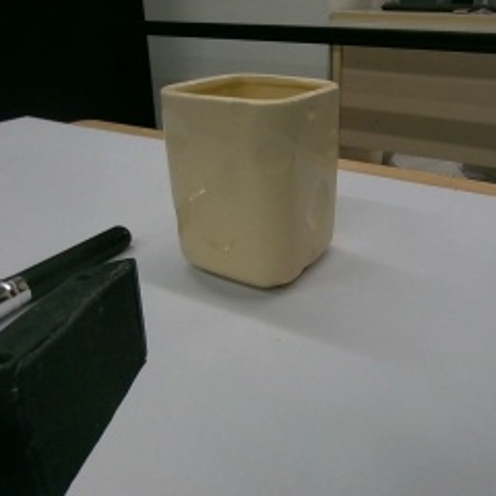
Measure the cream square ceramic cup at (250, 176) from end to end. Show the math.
Actual size ≈ 13.4 cm
Edges: (250, 75), (250, 284)
Size in pixels = 284 − 75 = 209 px
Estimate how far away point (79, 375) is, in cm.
7.1
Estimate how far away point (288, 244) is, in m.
0.25
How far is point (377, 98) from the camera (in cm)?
143.8
